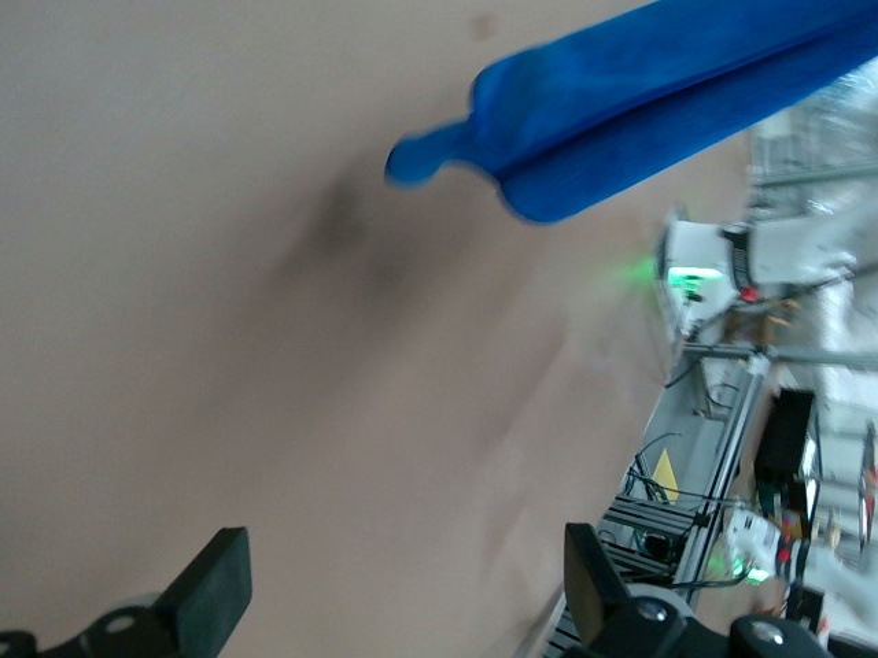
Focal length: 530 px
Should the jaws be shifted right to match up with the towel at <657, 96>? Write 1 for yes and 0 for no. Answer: 1
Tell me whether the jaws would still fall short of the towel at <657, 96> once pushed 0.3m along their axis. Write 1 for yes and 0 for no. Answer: 0
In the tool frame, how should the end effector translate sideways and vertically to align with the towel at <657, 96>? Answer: right by 0.127m and up by 0.180m
